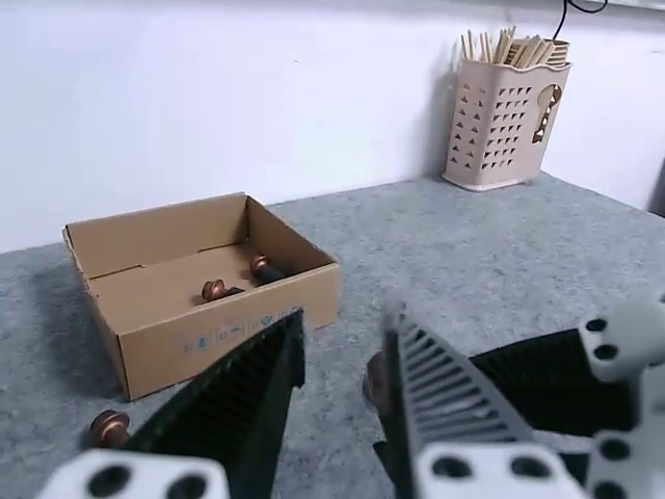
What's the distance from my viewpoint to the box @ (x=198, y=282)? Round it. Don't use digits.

Thirty-nine centimetres

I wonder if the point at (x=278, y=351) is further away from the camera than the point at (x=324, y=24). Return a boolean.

False

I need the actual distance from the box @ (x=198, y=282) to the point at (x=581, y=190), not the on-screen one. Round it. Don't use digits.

Fifty-four centimetres

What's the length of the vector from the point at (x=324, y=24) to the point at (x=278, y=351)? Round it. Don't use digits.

Forty-six centimetres

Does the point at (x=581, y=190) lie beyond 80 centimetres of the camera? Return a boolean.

False

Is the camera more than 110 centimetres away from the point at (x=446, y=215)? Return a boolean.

False

